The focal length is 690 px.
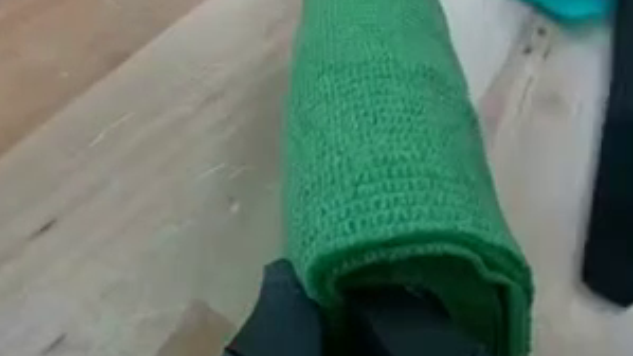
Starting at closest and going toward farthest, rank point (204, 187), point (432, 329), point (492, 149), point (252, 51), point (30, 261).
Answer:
point (432, 329) → point (30, 261) → point (204, 187) → point (252, 51) → point (492, 149)

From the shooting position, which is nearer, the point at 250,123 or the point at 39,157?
the point at 39,157

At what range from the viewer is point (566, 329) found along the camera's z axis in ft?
0.52

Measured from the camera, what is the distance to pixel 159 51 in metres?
0.14

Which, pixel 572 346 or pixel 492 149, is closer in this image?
pixel 572 346

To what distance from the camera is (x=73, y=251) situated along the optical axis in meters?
0.10

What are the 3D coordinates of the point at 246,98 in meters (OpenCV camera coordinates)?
(-0.015, -0.017, 0.144)

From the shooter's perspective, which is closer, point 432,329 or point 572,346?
point 432,329

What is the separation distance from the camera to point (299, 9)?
17.0 centimetres

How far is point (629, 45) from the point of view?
0.14m

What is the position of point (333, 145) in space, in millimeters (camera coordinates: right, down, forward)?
(2, -5, 97)

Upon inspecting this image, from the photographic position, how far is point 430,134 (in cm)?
9.7

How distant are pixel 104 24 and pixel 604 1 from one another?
202 millimetres

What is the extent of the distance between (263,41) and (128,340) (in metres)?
0.08

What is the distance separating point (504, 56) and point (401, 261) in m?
0.14

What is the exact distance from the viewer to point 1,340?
0.09 m

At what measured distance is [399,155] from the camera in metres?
0.09

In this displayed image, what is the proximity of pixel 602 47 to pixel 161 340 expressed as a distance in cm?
20.1

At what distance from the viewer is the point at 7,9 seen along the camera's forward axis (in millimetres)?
123

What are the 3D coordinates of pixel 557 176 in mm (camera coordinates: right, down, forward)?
(64, 0, 189)

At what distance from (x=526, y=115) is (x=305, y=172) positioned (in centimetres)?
11.8

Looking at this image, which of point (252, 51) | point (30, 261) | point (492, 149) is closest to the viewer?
point (30, 261)

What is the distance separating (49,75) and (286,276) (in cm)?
5.9
